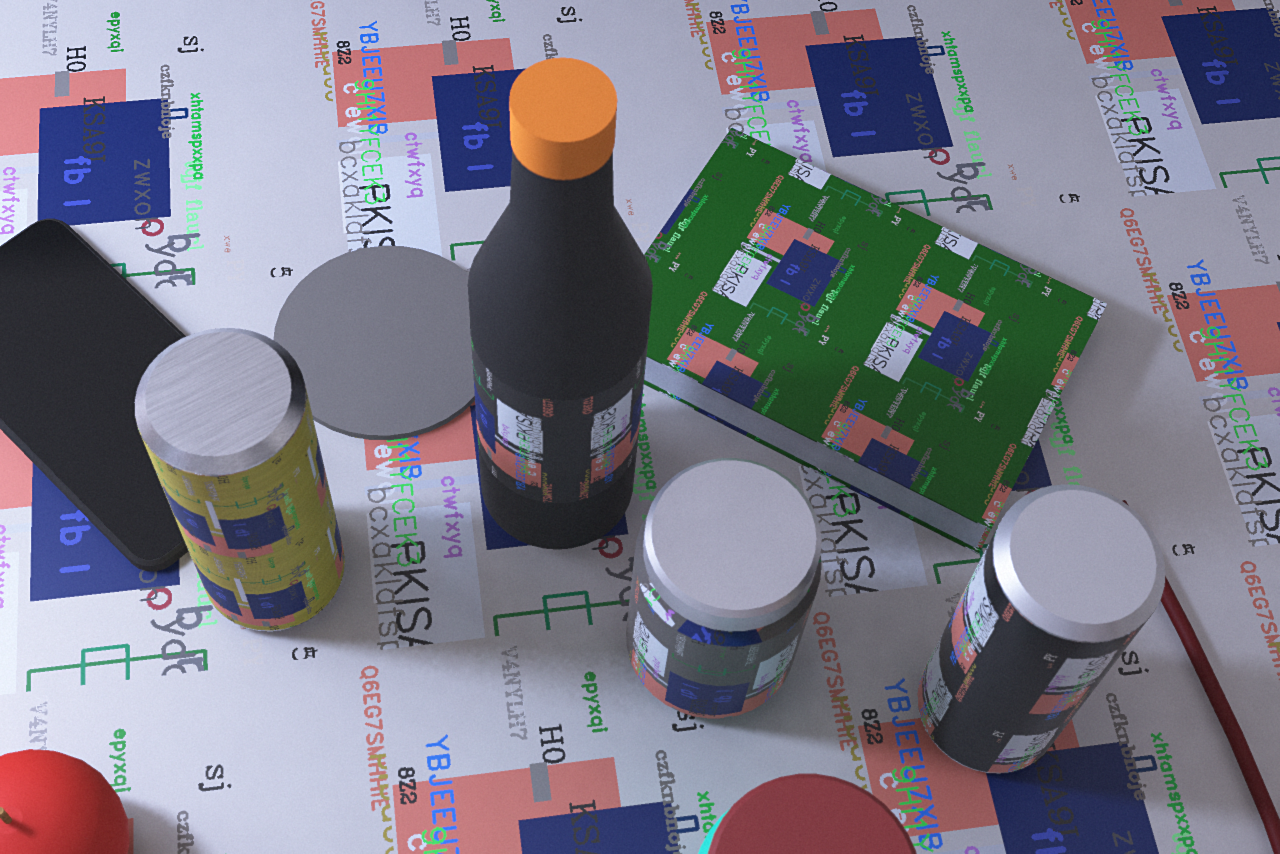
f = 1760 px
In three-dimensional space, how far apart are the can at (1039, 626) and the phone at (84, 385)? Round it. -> 0.38 metres
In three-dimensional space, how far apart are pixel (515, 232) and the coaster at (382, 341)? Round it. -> 0.20 metres
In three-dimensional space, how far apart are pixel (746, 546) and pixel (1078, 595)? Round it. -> 0.11 metres
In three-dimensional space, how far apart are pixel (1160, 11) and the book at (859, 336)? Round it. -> 0.25 metres
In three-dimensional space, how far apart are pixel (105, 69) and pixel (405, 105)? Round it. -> 0.13 metres
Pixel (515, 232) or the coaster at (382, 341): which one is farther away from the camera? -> The coaster at (382, 341)
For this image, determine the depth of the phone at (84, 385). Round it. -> 0.69 metres
